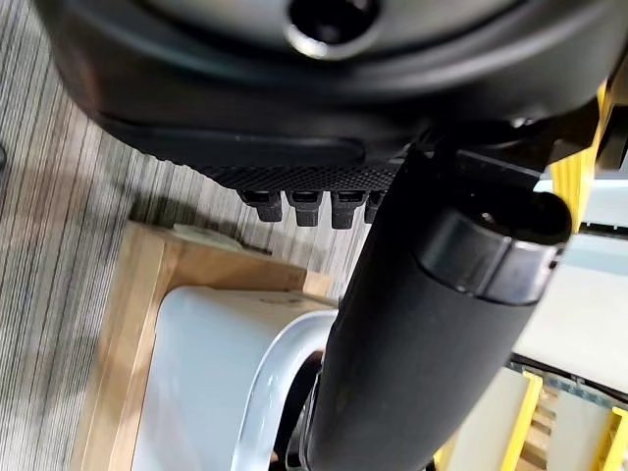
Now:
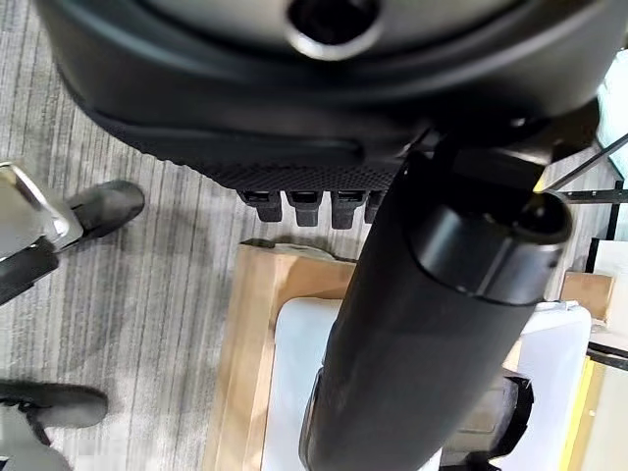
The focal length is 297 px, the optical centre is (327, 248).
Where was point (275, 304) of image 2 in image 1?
[159, 291]
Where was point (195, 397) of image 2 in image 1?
[63, 387]
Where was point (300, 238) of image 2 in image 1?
[205, 221]
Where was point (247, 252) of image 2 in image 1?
[136, 230]
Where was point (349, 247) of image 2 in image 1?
[261, 236]
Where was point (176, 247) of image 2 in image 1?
[45, 215]
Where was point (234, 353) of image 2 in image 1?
[112, 340]
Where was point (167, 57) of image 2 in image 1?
on the gripper
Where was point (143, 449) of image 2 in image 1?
out of view
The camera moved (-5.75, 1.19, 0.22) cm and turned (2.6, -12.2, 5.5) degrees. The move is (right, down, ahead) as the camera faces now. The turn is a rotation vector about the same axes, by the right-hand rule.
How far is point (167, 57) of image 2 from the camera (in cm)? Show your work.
In image 1: it moves with the camera, so can't triangulate
Estimated depth ≈ 4.5 cm
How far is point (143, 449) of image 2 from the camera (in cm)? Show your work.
In image 1: out of view, so can't triangulate
Estimated depth ≈ 54.1 cm
